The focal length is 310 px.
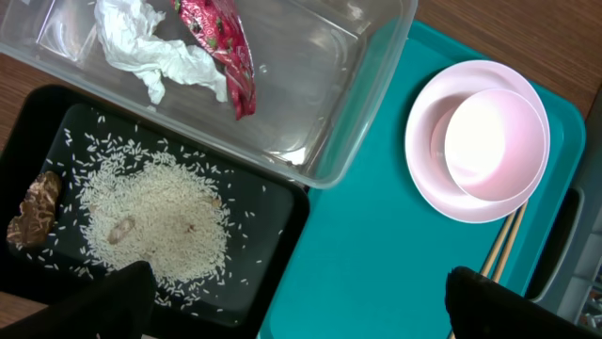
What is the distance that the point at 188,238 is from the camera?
321 millimetres

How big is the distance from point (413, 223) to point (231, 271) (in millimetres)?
216

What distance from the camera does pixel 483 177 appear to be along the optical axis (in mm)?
364

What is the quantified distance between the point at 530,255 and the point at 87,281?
512 millimetres

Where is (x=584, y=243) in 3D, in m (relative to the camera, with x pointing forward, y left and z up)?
(0.345, -0.322, -0.083)

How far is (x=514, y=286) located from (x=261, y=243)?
1.058ft

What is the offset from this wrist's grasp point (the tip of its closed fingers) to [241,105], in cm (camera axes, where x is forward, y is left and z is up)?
(21.7, 6.1, 9.9)

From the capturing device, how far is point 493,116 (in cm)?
35.3

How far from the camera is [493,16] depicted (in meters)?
0.370

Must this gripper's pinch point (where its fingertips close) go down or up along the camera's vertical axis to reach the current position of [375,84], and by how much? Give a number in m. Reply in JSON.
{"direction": "up", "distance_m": 0.104}

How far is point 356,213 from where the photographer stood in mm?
351

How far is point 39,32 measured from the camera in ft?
0.943

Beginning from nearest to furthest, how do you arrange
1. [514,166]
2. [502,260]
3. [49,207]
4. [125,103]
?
[125,103], [49,207], [514,166], [502,260]

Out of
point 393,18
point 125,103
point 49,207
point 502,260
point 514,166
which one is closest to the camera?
point 125,103

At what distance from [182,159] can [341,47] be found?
21.0cm

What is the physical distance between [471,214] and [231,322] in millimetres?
300

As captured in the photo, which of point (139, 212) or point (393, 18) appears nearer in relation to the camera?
point (393, 18)

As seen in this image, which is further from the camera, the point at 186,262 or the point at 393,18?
the point at 186,262

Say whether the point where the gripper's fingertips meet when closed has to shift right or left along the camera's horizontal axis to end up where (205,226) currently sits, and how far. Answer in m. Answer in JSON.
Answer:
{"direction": "left", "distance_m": 0.101}

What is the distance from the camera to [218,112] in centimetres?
32.1

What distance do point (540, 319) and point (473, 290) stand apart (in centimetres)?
2.0

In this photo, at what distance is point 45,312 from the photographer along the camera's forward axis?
2.44 inches

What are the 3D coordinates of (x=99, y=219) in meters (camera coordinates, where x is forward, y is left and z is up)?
(0.308, 0.206, -0.050)

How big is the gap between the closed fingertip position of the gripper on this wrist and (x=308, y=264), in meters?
0.261

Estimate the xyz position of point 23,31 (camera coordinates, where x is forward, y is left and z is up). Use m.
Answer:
(0.284, 0.261, 0.130)

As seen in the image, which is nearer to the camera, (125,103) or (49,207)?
(125,103)

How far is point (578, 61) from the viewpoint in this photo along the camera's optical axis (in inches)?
15.41
